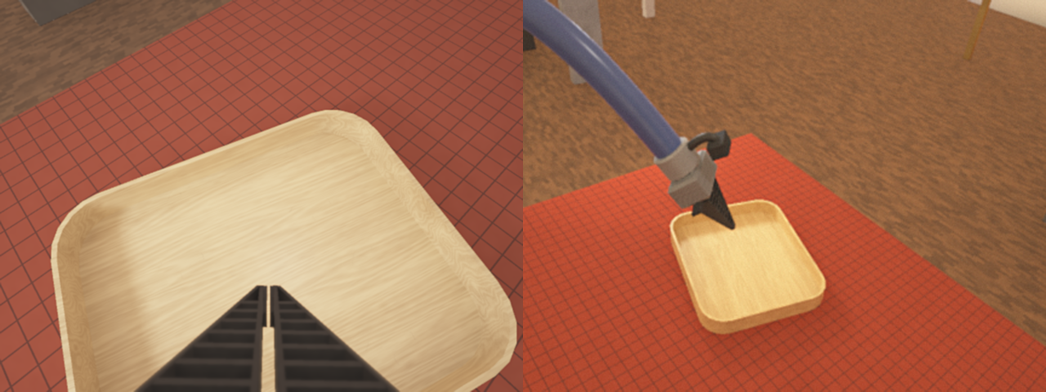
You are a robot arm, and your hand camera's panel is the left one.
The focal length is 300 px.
A string stretched from the tray at pixel (291, 232) to point (60, 182) would measure 21.0 centimetres.
The tray at pixel (291, 232) appears at a camera distance of 23.6 centimetres.
Point (1, 157) has a depth from the camera of 27.9 centimetres.
The distance between the camera and point (366, 43) comes out to 34.0 centimetres.
The z-distance from the camera to point (60, 182) is 26.5 centimetres.
The picture puts point (150, 337) at a depth of 20.5 centimetres.
